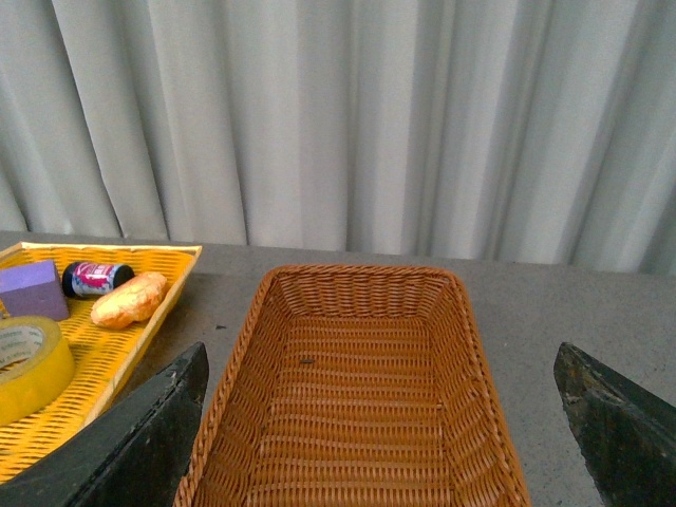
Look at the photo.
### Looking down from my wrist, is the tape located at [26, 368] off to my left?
yes

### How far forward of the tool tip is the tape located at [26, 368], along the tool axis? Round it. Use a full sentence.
Along where the gripper points, the separation between its tips and the tape located at [26, 368] is 0.22 m.

